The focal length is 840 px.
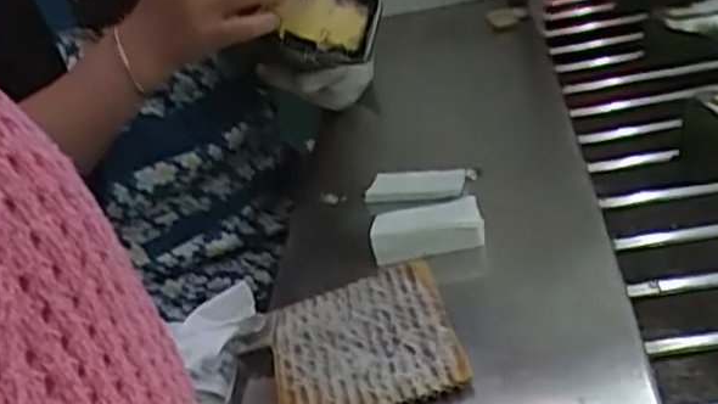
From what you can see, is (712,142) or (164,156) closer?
(712,142)

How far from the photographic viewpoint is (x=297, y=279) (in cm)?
74.0

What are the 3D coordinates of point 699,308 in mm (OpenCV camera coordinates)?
(250, 78, 600)

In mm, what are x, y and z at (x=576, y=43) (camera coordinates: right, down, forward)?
(262, -191, 1002)

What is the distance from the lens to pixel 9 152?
0.214m

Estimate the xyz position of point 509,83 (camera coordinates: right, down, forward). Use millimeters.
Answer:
(155, -122, 859)

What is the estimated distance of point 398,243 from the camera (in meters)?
0.597

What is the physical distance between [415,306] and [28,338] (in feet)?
1.130

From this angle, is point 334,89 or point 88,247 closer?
point 88,247

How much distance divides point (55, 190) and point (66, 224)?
0.010 meters

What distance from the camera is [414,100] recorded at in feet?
3.368

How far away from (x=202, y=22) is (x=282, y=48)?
0.078 m

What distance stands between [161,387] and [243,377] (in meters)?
0.261

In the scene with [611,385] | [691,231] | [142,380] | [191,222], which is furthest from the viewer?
[191,222]

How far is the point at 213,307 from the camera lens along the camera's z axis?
56.1 cm

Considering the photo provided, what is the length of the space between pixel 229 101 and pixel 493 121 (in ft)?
0.950

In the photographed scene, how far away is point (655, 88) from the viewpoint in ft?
2.752

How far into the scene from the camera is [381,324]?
1.749ft

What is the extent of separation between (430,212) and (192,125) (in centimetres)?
29.7

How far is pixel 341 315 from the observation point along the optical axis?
55.0cm

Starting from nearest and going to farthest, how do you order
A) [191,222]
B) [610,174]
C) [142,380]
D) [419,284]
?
[142,380] → [419,284] → [610,174] → [191,222]

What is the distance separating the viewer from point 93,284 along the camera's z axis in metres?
0.248

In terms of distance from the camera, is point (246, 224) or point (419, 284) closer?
point (419, 284)
